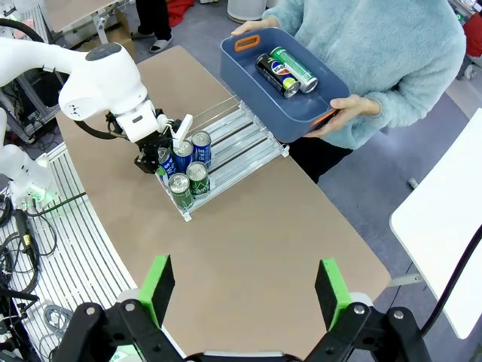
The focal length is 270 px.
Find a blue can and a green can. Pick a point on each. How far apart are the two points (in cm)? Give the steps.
Blue can: at (201, 139), depth: about 68.8 cm
Green can: at (179, 188), depth: about 63.0 cm
Offset in the image plane: about 13.5 cm
Depth offset = 68.8 - 63.0 = 5.8 cm
Total distance = sqrt(offset in the image plane^2 + depth offset^2) = sqrt(13.5^2 + 5.8^2) = 14.7 cm
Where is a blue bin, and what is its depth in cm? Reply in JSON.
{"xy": [250, 82], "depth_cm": 59.3}
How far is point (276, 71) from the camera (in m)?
0.651
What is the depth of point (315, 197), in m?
0.793
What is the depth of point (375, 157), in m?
1.946
